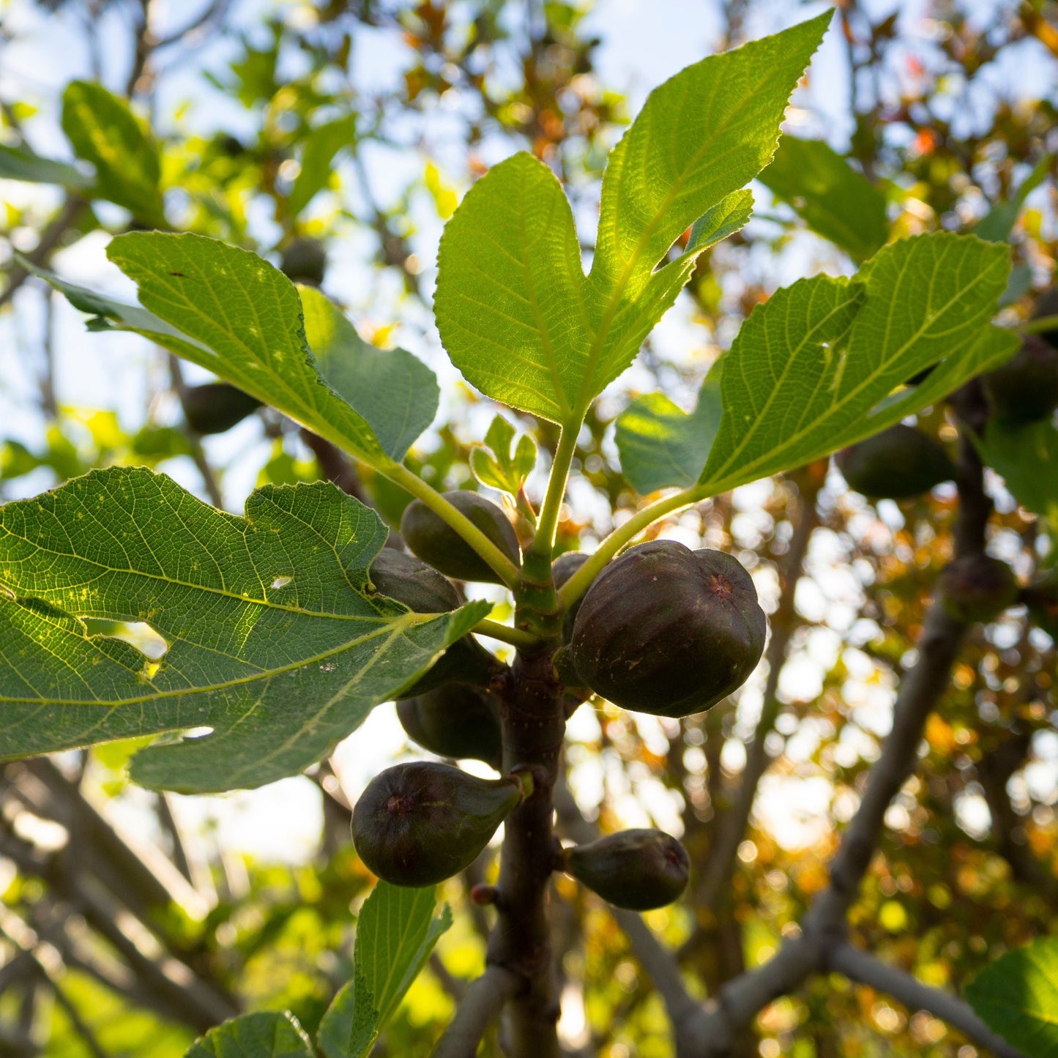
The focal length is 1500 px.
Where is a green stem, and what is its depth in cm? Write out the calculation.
Position in the image: (625, 539)
Edges: (559, 596), (701, 485)
Apparent size = sqrt((701 - 559)^2 + (596 - 485)^2) = 180 px
Physical size ≈ 4.0 cm
Depth = focal length * physical size / apparent size = 1500 * 4.0 / 180 = 33.3 cm
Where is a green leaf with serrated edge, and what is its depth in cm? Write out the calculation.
Position in the image: (641, 219)
Edges: (466, 375), (825, 16)
Apparent size = sqrt((825 - 466)^2 + (375 - 16)^2) = 508 px
Physical size ≈ 10.2 cm
Depth = focal length * physical size / apparent size = 1500 * 10.2 / 508 = 30.1 cm
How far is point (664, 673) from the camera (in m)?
0.30
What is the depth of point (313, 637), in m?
0.30
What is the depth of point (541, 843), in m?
0.34
